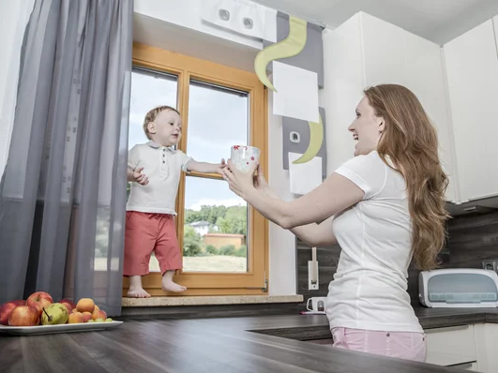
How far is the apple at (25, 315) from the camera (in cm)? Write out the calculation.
Opposite edges: (8, 316), (39, 316)
True span ≈ 7.5 cm
Span in the image = 39 - 8 = 31 px
Focal length ≈ 450 px
Depth = focal length × true span / span in the image = 450 × 7.5 / 31 = 108.9 cm
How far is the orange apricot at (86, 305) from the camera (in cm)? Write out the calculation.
Opposite edges: (75, 305), (95, 305)
True span ≈ 5.4 cm
Span in the image = 95 - 75 = 20 px
Depth = focal length × true span / span in the image = 450 × 5.4 / 20 = 121.5 cm
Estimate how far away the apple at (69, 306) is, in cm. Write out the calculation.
Opposite edges: (60, 300), (72, 312)
True span ≈ 4.7 cm
Span in the image = √((72 - 60)² + (312 - 300)²) = 17 px
Depth = focal length × true span / span in the image = 450 × 4.7 / 17 = 124.4 cm
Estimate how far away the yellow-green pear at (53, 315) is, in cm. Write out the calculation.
Opposite edges: (41, 314), (69, 313)
True span ≈ 7.0 cm
Span in the image = √((69 - 41)² + (314 - 313)²) = 28 px
Depth = focal length × true span / span in the image = 450 × 7.0 / 28 = 112.5 cm
